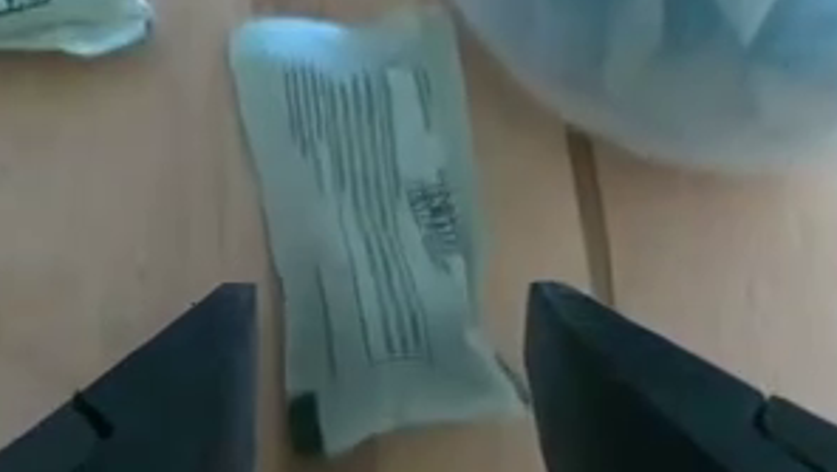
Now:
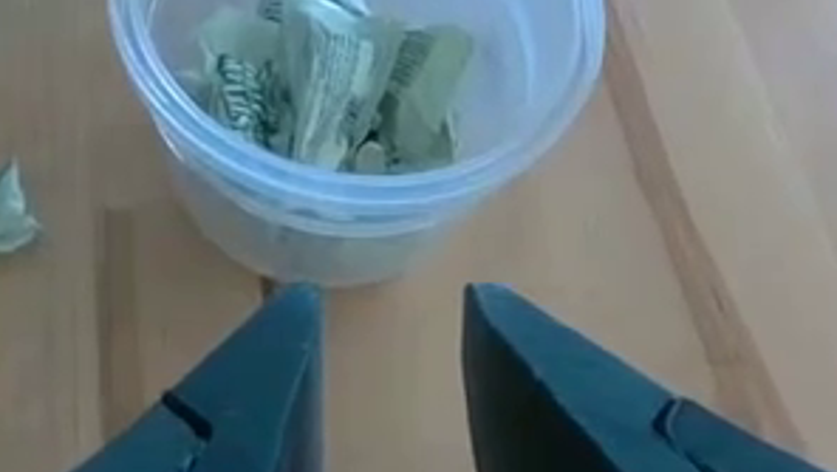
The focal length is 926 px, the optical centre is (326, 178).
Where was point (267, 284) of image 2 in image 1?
[575, 142]
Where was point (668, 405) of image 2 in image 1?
on the gripper
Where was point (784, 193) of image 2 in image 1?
out of view
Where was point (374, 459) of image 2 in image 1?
out of view
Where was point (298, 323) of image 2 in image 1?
on the gripper
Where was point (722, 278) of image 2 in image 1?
out of view
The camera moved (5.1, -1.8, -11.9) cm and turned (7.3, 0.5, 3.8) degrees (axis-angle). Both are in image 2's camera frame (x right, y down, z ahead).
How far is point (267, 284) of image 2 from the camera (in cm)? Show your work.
In image 1: (575, 142)
Lens distortion: small
Corrected for the turn = (575, 142) rotated by (-7.3, -0.5, -3.8) degrees = (568, 244)
Disparity in x = 568 − 267 = 301 px
Pixels from centre = 568 − 326 = 242 px
Depth = (focal length × move right − pixels from centre × move ahead) ÷ disparity = (926 × 5.1 − 242 × (-11.9)) ÷ 301 = (4722.6 − (-2879.8)) ÷ 301 = 7602.4 ÷ 301 = 25.3 cm
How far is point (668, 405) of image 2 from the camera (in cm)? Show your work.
In image 1: it moves with the camera, so can't triangulate
Estimated depth ≈ 7.3 cm
